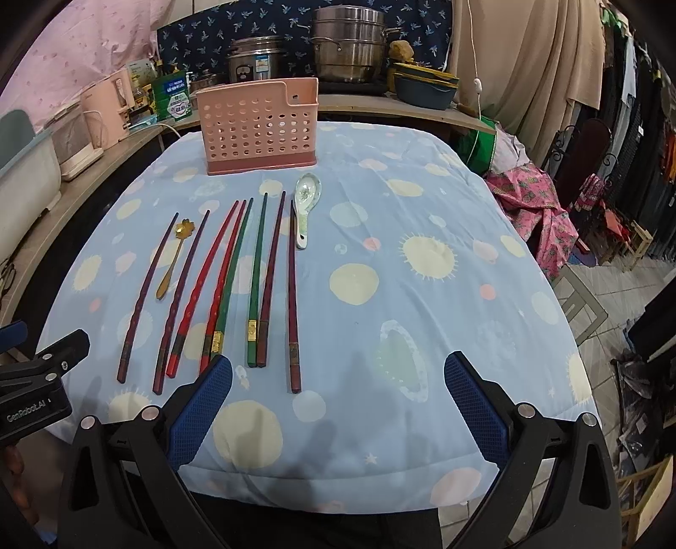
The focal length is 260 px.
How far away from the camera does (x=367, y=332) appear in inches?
8.42

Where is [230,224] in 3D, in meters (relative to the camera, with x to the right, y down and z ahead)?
(-0.132, -0.073, 0.293)

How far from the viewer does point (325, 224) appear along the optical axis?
0.969 feet

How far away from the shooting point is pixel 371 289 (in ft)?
0.791

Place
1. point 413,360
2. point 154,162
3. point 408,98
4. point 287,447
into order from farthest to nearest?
point 408,98
point 154,162
point 413,360
point 287,447

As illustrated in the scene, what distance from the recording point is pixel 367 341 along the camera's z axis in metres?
0.209

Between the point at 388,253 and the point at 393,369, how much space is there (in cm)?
12.6

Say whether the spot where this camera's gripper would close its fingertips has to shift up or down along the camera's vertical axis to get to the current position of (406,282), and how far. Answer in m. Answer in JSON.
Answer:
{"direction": "up", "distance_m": 0.038}

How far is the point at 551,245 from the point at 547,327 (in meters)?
0.681

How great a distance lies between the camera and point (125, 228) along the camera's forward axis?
28.7cm

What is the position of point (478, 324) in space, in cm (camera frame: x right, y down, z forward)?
(13.2, 3.8, 22.3)

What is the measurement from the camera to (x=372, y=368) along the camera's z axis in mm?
194

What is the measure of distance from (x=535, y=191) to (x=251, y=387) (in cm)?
103.6

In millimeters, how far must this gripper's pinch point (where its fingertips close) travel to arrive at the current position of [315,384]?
69

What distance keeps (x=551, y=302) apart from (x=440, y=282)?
0.163m

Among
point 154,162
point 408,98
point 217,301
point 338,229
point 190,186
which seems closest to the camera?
point 217,301

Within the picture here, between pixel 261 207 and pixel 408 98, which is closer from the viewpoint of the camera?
pixel 261 207

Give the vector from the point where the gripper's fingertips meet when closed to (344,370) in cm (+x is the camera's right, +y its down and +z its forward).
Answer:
(0.3, 2.9, 6.3)

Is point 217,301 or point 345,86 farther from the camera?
point 345,86

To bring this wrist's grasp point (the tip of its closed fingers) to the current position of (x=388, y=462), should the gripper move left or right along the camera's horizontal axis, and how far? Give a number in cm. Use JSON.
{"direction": "right", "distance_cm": 3.2}

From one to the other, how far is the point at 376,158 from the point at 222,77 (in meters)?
1.025

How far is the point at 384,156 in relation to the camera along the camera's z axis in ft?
1.416

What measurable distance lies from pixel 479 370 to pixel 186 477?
250 mm

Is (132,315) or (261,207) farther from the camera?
(261,207)

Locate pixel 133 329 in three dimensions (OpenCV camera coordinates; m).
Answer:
(-0.202, 0.044, 0.195)

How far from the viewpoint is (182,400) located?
0.072 m

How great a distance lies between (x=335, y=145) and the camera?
0.454 meters
